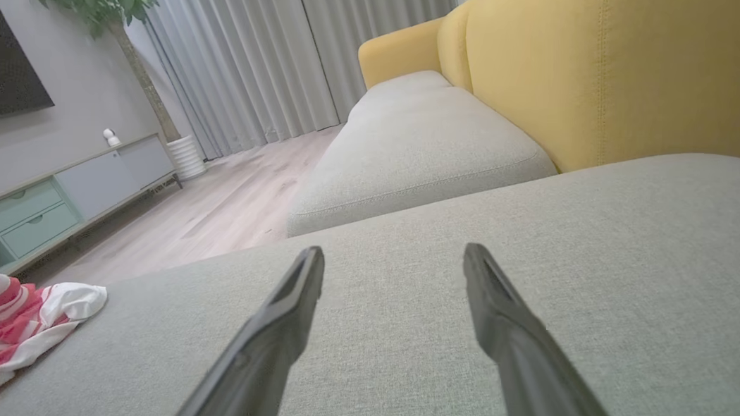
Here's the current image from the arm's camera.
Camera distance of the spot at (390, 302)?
Approx. 0.294 m.
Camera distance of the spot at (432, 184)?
Approx. 0.659 m.
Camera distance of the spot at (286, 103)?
Approx. 3.856 m.
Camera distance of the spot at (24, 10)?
Approx. 2.421 m.
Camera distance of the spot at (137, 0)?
Approx. 2.927 m.
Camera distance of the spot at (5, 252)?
Approx. 1.746 m.
